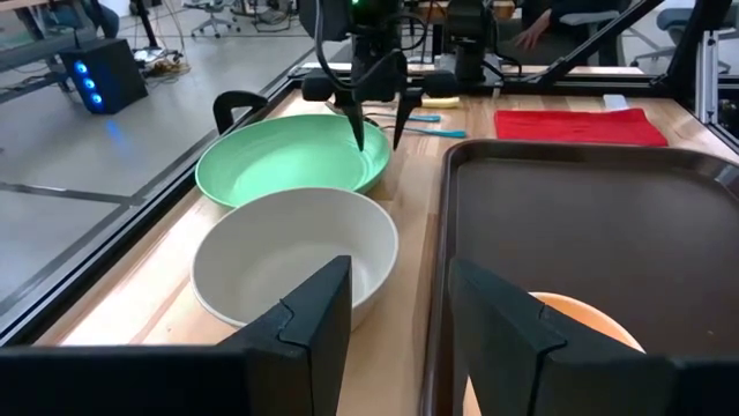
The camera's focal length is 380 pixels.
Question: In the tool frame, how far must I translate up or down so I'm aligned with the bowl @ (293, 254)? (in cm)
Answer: Down by 12 centimetres

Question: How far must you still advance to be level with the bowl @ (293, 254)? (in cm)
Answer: 25 centimetres

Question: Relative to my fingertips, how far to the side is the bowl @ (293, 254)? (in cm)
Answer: Left by 9 centimetres

